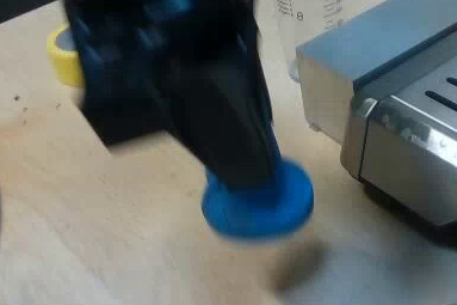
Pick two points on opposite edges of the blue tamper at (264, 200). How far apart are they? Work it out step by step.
True size ≈ 4.8 cm
Endpoints: (205, 217), (311, 187)
Size in the image = sqrt((311 - 205)^2 + (217 - 187)^2) = 110 px
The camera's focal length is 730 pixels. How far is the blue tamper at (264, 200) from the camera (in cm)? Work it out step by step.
Depth = focal length * true size / size in the image = 730 * 4.8 / 110 = 31.9 cm
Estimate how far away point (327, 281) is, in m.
0.36
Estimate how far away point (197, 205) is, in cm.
40.8
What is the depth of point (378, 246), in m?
0.37
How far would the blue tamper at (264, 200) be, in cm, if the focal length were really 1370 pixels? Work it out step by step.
Depth = focal length * true size / size in the image = 1370 * 4.8 / 110 = 59.8 cm
